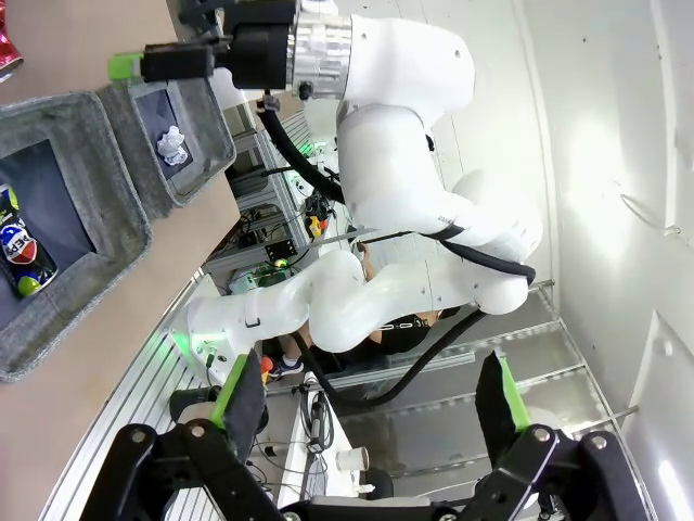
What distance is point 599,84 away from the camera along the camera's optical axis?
6.434 ft

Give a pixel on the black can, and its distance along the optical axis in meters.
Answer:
[22, 251], 0.283 meters

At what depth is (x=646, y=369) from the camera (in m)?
2.12

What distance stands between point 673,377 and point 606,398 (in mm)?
1053

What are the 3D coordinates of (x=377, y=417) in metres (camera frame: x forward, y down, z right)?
(3.338, 1.347, 0.239)

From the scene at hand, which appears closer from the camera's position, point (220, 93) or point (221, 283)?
point (220, 93)

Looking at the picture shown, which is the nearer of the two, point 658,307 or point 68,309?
point 68,309

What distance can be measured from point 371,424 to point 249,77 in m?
3.37

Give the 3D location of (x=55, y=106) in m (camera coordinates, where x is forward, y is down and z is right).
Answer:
(0.335, -0.183, -0.339)

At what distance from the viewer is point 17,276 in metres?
0.29

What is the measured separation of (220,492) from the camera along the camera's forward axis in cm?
8.2

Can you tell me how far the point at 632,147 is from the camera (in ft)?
5.96

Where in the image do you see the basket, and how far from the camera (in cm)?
(81, 212), 41.9 cm

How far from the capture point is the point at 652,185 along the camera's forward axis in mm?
1723

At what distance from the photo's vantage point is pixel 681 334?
5.408 feet

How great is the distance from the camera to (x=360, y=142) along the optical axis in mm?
365

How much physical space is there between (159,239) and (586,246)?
3120 millimetres

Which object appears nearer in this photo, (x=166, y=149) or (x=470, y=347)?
(x=166, y=149)

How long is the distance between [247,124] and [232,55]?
4.776 feet
